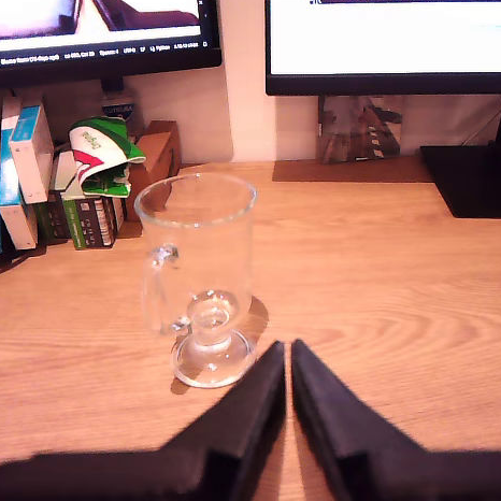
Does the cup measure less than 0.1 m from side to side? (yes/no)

Yes

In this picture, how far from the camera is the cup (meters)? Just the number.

0.251

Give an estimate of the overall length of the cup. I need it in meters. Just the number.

0.123

